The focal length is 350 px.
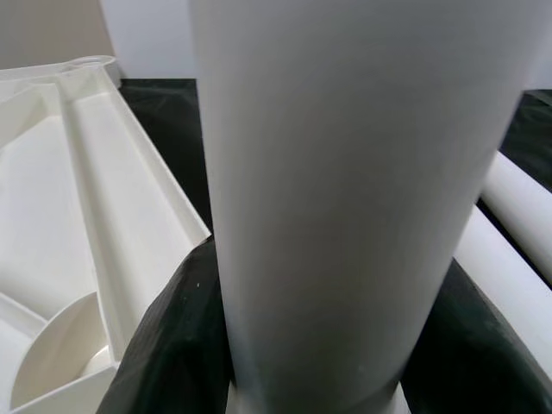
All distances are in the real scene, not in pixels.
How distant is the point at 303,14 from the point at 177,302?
48 mm

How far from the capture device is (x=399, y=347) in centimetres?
5.7

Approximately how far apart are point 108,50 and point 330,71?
0.507 meters

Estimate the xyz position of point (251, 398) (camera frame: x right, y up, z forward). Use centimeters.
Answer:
(-0.4, -3.6, 6.4)

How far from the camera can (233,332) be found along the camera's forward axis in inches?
2.37

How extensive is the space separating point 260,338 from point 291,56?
0.143 feet

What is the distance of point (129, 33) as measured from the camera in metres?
0.444

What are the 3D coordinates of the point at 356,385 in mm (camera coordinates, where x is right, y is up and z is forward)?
(14, -31, 58)

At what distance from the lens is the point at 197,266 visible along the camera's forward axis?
6.5 cm

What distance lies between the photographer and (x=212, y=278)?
2.47 inches

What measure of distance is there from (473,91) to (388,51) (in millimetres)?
13

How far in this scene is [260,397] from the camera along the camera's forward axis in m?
0.063

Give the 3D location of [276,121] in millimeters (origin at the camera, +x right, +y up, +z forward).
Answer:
(0, 11, 49)

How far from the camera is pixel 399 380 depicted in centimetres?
6.3

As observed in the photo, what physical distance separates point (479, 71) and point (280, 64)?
0.026 m

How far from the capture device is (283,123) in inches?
1.91

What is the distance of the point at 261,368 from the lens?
0.060m
